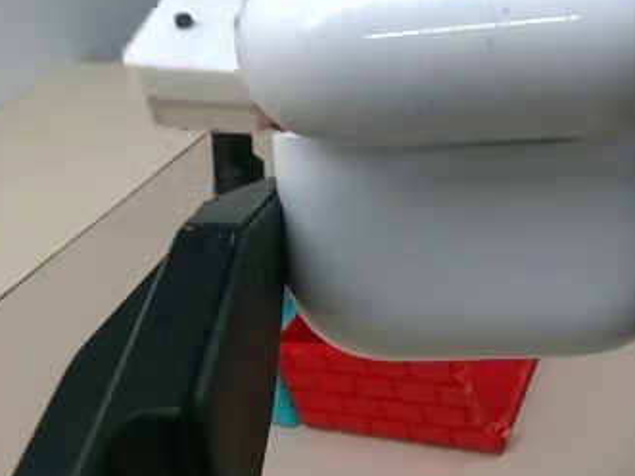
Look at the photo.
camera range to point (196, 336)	6.8 cm
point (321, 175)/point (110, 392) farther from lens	point (321, 175)
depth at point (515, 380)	23.6 cm
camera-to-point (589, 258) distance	8.5 cm
